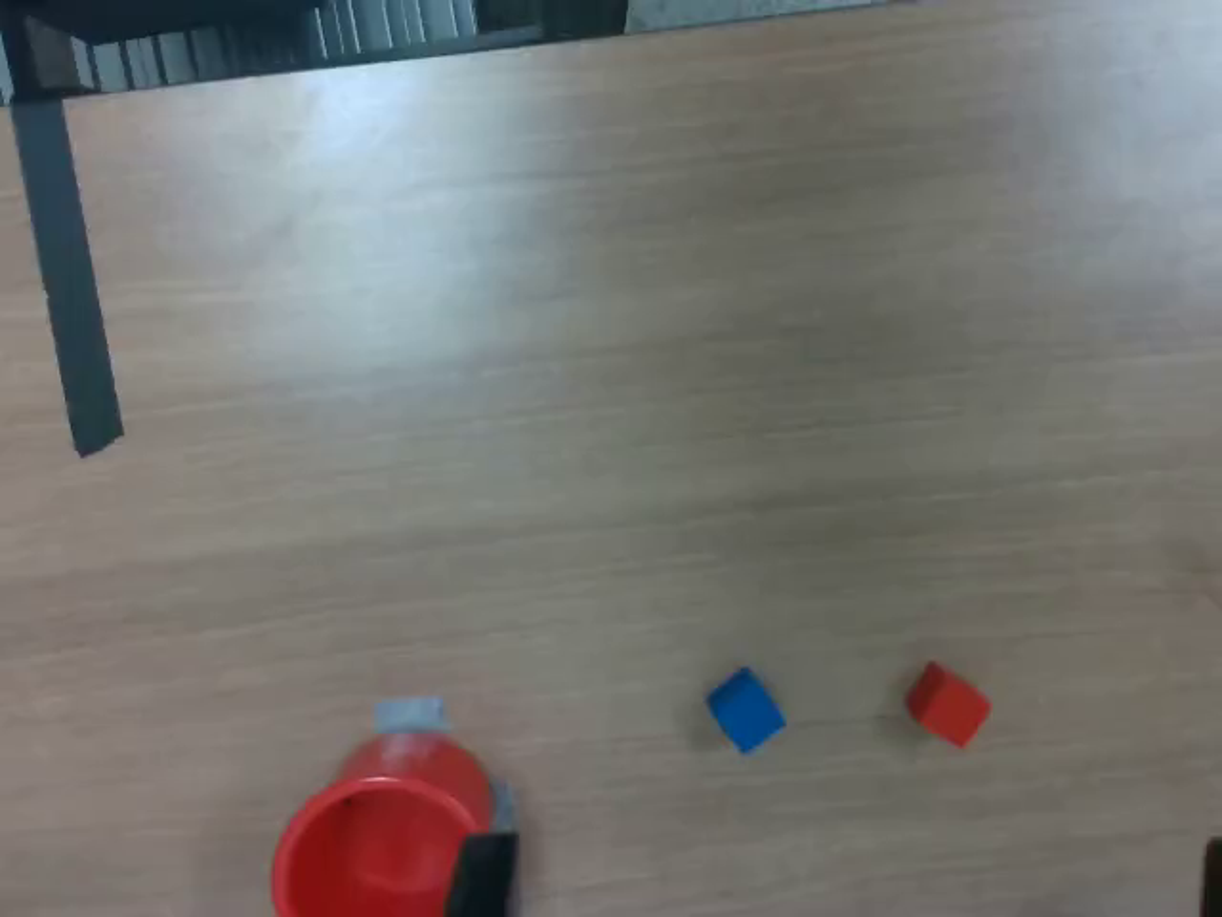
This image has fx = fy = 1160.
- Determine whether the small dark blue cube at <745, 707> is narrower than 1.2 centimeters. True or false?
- False.
